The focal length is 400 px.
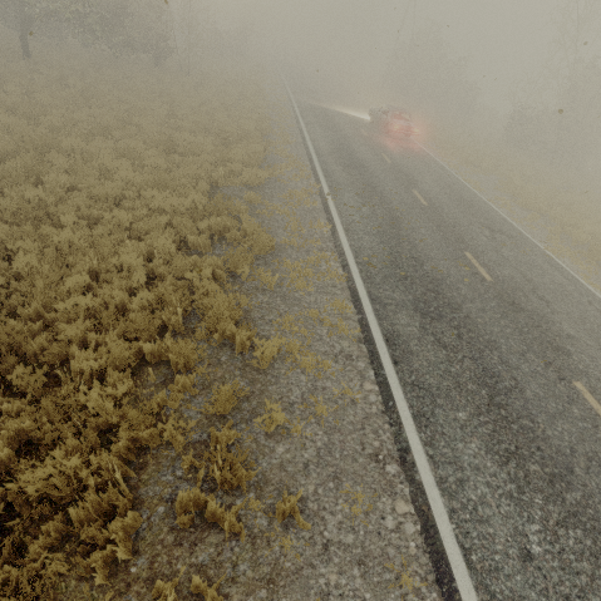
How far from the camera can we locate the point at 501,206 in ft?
54.0

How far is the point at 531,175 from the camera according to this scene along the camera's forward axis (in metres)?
23.4

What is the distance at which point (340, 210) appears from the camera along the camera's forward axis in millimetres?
12445

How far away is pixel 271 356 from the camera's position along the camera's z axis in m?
6.46

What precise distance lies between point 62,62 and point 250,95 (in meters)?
10.2

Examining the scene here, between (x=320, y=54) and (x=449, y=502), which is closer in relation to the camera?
(x=449, y=502)

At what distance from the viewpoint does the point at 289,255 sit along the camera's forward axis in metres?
9.83

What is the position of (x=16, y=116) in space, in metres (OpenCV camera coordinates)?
(-9.72, -6.37, 14.31)

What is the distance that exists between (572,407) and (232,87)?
1119 inches

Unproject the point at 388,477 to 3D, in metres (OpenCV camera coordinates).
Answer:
(1.17, 2.34, 5.30)

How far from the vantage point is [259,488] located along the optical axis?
4831mm

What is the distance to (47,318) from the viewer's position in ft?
22.1

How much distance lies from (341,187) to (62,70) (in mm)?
15833

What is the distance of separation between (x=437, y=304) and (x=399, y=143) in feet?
54.1

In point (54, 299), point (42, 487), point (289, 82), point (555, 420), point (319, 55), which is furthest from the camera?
point (319, 55)

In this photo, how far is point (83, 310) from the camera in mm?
6789

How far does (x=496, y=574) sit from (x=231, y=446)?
3.40 metres

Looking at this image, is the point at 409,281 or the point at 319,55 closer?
the point at 409,281

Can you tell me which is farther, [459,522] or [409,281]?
[409,281]

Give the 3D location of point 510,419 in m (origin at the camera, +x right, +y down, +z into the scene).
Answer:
(3.33, 1.88, 6.21)

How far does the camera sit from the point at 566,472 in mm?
5527

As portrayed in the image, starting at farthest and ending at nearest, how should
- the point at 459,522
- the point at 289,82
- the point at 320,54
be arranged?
the point at 320,54 > the point at 289,82 > the point at 459,522

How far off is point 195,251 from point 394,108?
19.2 m
